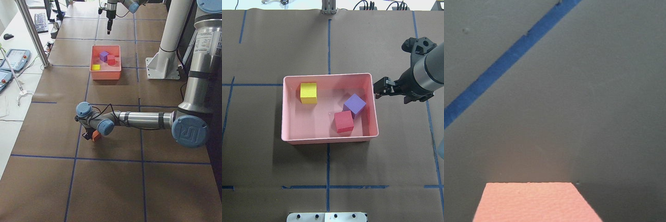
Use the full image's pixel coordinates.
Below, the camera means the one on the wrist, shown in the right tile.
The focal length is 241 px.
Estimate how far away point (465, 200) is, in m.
0.162
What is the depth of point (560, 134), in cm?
16.7
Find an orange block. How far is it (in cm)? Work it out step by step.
Pixel: (536, 210)
Endpoints: (476, 210), (594, 210)
Span in the image = 594 - 476 = 118 px
Actual span ≈ 6.0 cm
Depth = focal length · actual span / span in the image = 241 · 6.0 / 118 = 12.3 cm
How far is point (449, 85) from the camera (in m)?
0.159
